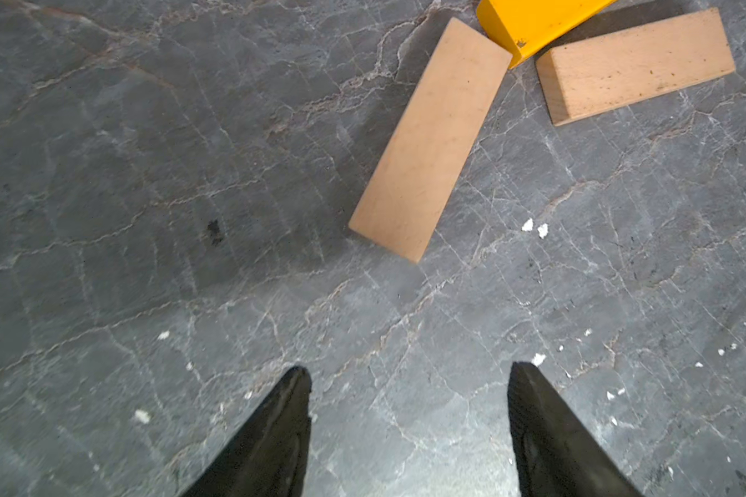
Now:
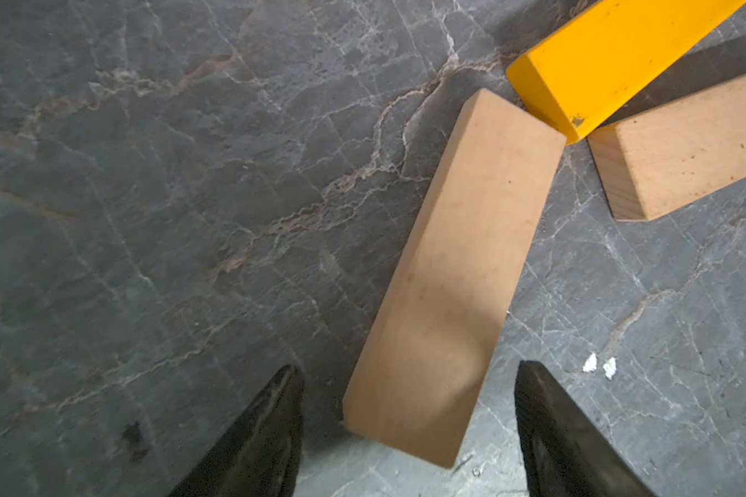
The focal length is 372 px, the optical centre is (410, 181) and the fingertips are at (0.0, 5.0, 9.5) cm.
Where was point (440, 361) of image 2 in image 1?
[411, 193]
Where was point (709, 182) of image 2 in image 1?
[621, 95]
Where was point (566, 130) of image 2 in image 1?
[513, 50]
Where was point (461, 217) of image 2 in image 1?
[432, 102]
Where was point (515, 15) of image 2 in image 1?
out of view
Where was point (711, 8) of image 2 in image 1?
out of view
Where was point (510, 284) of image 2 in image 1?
[464, 150]
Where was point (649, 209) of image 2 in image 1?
[572, 111]
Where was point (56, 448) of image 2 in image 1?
[167, 229]
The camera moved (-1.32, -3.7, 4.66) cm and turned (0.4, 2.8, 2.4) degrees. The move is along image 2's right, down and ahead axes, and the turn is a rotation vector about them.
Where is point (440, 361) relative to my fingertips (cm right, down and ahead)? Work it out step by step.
Match in image 1: (411, 193)
Lens distortion: small
With the camera's turn undone = (411, 193) rotated by (-0.4, -2.8, -2.4) degrees = (393, 196)
Parallax in y = 196 − 361 = -165 px
Pixels from centre = 196 − 181 = 15 px
Depth = (focal length × move down − pixels from centre × move ahead) / parallax = (372 × (-3.7) − 15 × 4.66) / (-165) = (-1376.4 − 69.9) / (-165) = -1446.3 / (-165) = 8.8 cm
Right of the camera ≈ 0.7 cm
Down from the camera ≈ 4.0 cm
Offset = (right, down, depth) − fingertips = (0.7, 4.0, 8.8) − (0.0, 5.0, 9.5) = (0.7, -1.0, -0.7) cm
Would the fingertips close on that exact spot? maybe
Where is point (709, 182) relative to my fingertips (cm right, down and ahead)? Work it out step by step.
Match in image 1: (621, 95)
Lens distortion: small
With the camera's turn undone = (621, 95) rotated by (-0.4, -2.8, -2.4) degrees = (594, 92)
Parallax in x = 594 − 709 = -115 px
Pixels from centre = 594 − 410 = 184 px
Depth = (focal length × move right − pixels from centre × move ahead) / parallax = (372 × (-1.32) − 184 × 4.66) / (-115) = (-491.04 − 857.44) / (-115) = -1348.48 / (-115) = 11.7 cm
Right of the camera = (x − centre x) × depth / focal length = (709 − 410) × 11.7 / 372 = 9.4 cm
Down from the camera = (y − centre y) × depth / focal length = (182 − 181) × 11.7 / 372 = 0.0 cm
Offset = (right, down, depth) − fingertips = (9.4, 0.0, 11.7) − (0.0, 5.0, 9.5) = (9.4, -5.0, 2.2) cm
Would the fingertips close on that exact spot? no
